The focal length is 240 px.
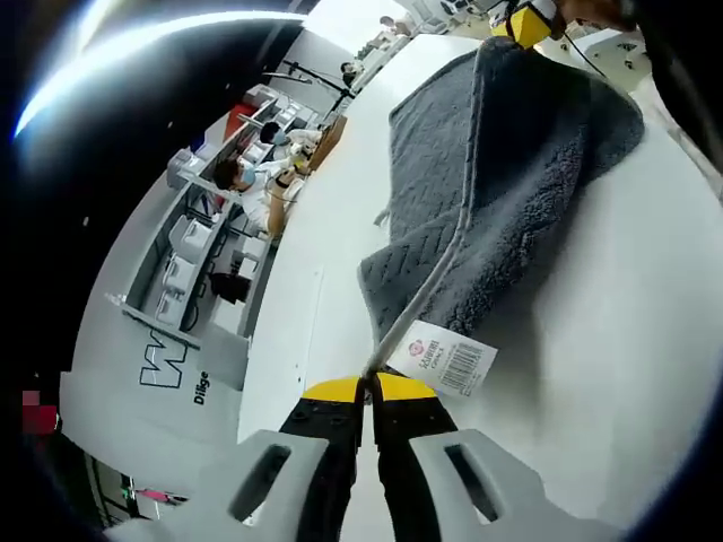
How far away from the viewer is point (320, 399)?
85mm

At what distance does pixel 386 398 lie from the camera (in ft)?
0.278

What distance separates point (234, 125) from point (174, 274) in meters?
3.101

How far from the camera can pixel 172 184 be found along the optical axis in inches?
80.32

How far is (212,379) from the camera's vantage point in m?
1.822

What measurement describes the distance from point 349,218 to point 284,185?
4.558 ft

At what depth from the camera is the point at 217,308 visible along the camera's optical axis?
2.002 metres

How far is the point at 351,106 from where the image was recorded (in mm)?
1461

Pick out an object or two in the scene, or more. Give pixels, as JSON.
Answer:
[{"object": "grey towel", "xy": [508, 192]}, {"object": "white label", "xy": [443, 356]}]

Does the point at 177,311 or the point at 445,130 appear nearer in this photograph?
the point at 445,130

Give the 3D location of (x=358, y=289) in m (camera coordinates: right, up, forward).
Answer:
(-0.010, -0.026, 0.346)

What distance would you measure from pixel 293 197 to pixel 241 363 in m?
1.284

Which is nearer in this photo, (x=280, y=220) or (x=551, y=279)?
(x=551, y=279)

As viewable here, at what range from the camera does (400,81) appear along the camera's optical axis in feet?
2.210

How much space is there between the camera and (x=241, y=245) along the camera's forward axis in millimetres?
2498

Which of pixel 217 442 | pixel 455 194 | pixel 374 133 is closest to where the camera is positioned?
pixel 455 194

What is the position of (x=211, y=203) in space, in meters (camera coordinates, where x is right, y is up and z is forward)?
(-1.903, 0.840, 2.423)

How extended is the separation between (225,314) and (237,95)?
4277 millimetres
